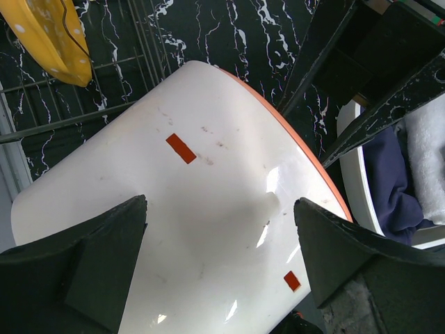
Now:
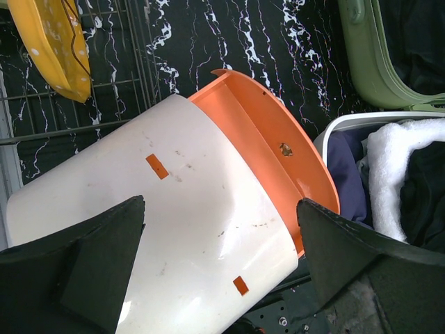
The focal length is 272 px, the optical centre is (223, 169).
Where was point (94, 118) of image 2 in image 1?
[99, 104]
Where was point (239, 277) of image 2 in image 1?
[290, 272]
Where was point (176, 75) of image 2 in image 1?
[184, 47]
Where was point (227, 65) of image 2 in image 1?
[238, 30]
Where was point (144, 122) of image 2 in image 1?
[159, 97]
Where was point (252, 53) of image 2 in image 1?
[265, 13]
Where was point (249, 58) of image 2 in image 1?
[263, 19]
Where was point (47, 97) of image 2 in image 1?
[46, 85]
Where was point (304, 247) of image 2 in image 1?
on the gripper
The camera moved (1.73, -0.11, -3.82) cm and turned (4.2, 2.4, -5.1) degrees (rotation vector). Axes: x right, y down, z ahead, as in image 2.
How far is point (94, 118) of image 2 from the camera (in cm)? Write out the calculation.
Match in image 1: (99, 104)
Lens distortion: small
With the camera's turn undone = (99, 104) rotated by (-4.2, -2.4, 5.1) degrees = (93, 112)
Disparity in y = 112 - 118 = -6 px, too small to triangulate
Depth by eye ~ 41.3 cm
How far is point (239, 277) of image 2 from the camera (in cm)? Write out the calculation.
Match in image 1: (290, 272)
Lens distortion: small
With the camera's turn undone = (290, 272) rotated by (-4.2, -2.4, 5.1) degrees = (269, 300)
Disparity in x = 269 - 239 = 30 px
Pixels from centre = 269 - 223 = 46 px
Depth = (focal length * move right - pixels from centre * move ahead) / disparity = (272 * 1.73 - 46 * (-3.82)) / 30 = (470.56 - (-175.72)) / 30 = 646.28 / 30 = 21.5 cm
